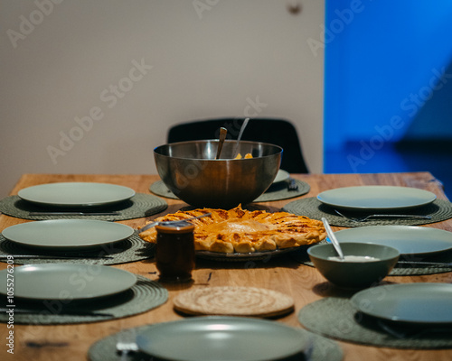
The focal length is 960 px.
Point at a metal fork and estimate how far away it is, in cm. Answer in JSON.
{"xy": [381, 217], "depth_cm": 200.5}
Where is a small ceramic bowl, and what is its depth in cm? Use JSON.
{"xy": [353, 266], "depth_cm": 152.3}
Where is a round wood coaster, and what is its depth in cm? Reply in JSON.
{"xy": [234, 301], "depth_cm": 148.9}
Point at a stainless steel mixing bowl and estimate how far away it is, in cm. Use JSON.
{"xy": [218, 173], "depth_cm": 194.6}
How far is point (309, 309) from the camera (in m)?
1.477
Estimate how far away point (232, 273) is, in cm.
164.7
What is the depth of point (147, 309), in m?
1.481
